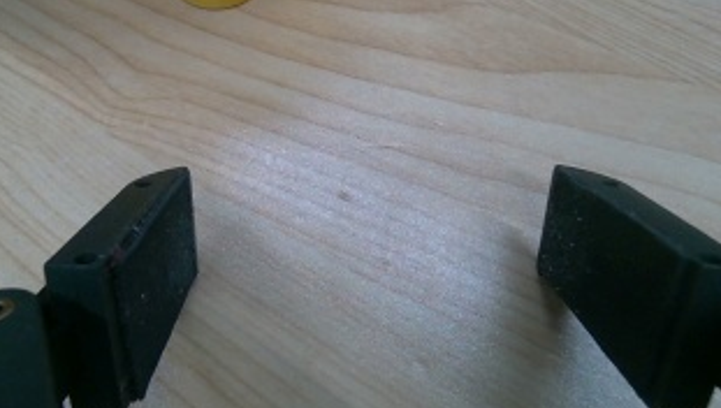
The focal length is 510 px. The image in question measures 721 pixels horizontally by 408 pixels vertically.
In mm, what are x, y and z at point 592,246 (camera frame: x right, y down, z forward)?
(35, 6, 79)

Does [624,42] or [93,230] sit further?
[624,42]

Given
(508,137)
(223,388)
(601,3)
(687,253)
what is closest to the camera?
(687,253)

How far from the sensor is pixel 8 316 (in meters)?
0.056

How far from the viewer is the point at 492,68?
5.08 inches

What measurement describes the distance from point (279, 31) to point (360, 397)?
92mm

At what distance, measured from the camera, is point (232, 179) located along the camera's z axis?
112mm

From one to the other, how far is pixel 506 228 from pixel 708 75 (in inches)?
2.82

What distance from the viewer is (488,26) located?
0.443 feet

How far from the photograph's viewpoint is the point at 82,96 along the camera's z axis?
0.390 feet

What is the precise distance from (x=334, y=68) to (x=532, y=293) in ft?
0.229

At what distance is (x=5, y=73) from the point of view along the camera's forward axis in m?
0.121

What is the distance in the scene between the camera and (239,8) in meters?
0.134

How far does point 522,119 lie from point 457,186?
0.083 ft

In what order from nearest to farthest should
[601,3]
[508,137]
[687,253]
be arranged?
[687,253] → [508,137] → [601,3]

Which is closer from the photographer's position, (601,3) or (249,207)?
(249,207)

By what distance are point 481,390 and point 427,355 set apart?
11 mm

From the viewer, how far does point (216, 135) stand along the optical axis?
11.6cm

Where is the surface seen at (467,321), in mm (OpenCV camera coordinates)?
(21, 23, 101)

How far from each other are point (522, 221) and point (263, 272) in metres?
0.056

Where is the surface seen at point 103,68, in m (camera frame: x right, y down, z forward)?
(-0.066, -0.035, 0.123)

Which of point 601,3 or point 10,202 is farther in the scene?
point 601,3

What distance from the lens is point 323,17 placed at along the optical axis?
0.134 meters
